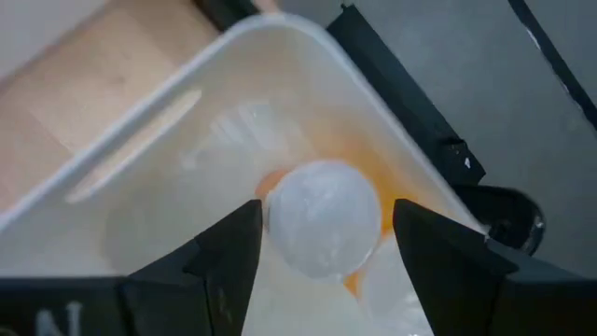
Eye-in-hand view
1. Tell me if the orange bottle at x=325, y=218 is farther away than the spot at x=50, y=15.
no
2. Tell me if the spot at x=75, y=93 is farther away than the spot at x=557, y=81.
no
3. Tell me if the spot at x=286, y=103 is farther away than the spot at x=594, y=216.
no
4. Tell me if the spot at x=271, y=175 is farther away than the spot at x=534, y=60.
no
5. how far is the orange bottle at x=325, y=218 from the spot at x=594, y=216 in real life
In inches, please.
56.7
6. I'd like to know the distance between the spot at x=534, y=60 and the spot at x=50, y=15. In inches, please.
50.8
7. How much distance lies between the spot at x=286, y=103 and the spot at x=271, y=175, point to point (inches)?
1.7
